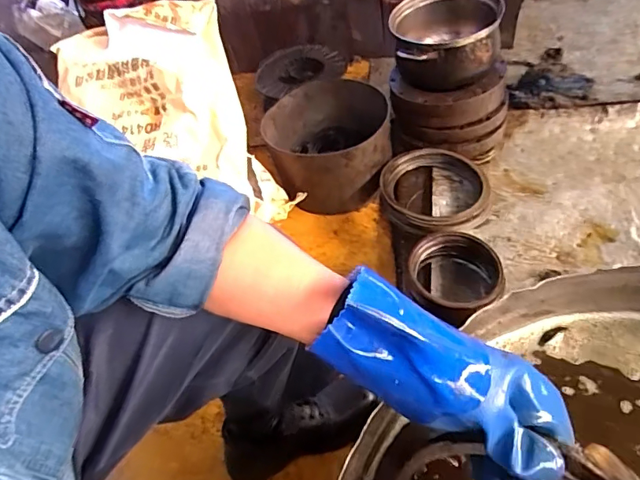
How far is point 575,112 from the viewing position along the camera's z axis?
1.021 metres

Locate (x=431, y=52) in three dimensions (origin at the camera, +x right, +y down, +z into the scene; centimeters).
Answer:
(20.2, -33.9, 86.2)

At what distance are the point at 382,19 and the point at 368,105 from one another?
1.168 ft

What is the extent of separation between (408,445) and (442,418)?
119 mm

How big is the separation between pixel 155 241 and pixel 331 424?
0.472m

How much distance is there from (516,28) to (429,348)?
4.007ft

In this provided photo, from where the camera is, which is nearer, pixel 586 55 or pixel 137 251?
pixel 137 251

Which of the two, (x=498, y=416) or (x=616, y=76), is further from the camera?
(x=616, y=76)

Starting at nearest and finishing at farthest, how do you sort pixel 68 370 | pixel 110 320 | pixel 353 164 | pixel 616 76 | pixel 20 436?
pixel 20 436 → pixel 68 370 → pixel 110 320 → pixel 353 164 → pixel 616 76

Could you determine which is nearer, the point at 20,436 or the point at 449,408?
the point at 20,436

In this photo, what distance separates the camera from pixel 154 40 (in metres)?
0.993

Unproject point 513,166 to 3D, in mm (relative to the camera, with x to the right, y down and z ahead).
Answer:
(402, -152, 983)

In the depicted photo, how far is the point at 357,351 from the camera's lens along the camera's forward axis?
0.346m

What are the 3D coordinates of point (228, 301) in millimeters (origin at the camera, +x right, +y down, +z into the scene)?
(-70, 48, 373)

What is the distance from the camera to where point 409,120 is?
3.255 feet

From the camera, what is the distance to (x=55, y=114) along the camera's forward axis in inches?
10.42

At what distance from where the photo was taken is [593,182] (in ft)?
3.080

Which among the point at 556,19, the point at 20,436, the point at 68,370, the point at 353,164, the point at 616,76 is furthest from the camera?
the point at 556,19

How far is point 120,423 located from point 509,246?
2.284 feet

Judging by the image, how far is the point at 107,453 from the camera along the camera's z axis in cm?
43.7

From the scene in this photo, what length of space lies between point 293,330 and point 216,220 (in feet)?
0.328

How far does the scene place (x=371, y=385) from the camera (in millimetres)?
354

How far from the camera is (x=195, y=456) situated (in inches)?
30.02
